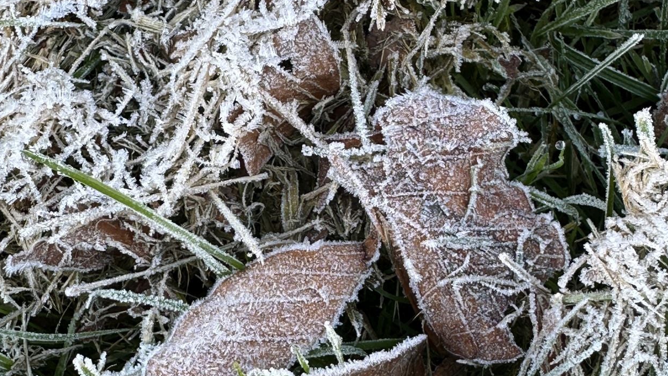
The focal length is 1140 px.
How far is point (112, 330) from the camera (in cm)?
21.8
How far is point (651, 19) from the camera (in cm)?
23.6
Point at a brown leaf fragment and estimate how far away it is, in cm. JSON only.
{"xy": [208, 356], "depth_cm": 20.0}
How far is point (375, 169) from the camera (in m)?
0.211
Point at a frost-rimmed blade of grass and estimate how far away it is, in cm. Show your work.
Position in the image: (147, 213)
Endpoints: (25, 149), (242, 269)
Size in the image = sqrt((242 - 25)^2 + (269 - 149)^2) = 248 px
Real size: about 4.5 cm
Distance from the camera = focal length * real size / size in the image = 1140 * 4.5 / 248 = 20.7 cm
